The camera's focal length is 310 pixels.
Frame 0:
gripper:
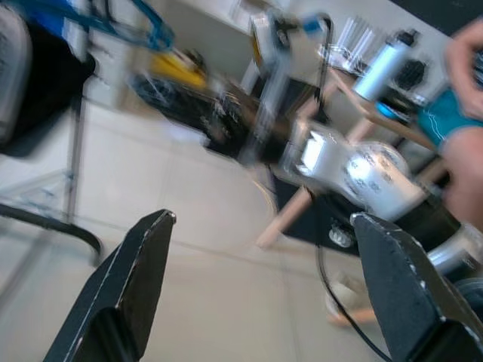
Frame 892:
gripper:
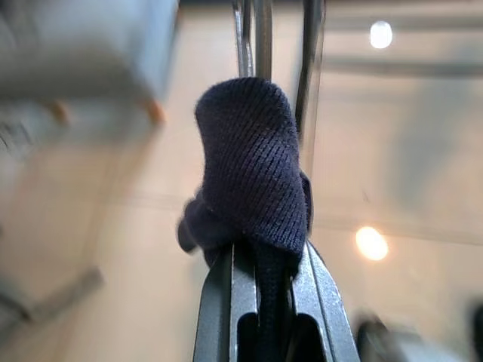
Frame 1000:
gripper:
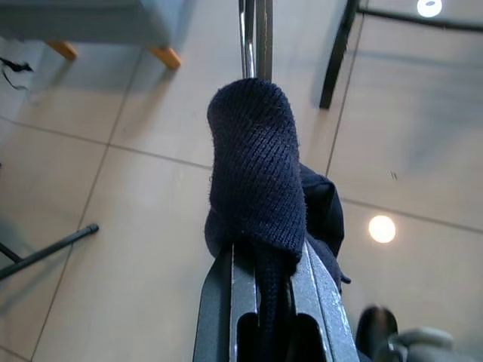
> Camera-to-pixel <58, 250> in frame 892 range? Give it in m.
It's roughly 0.892 m from the lens.
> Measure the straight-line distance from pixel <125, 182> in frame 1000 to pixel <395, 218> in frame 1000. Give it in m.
The distance is about 0.685 m.
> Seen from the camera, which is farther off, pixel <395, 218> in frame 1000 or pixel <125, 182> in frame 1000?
Pixel <125, 182> in frame 1000 is the more distant one.
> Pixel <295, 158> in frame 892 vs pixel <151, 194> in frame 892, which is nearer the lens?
It looks like pixel <295, 158> in frame 892 is nearer.
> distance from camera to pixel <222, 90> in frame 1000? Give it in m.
Maybe 0.089 m.
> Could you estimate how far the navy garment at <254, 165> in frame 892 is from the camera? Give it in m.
Around 0.077 m.
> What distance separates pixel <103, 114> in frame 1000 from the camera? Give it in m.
About 0.899 m from the camera.
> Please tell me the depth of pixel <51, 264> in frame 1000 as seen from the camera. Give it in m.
Roughly 0.840 m.
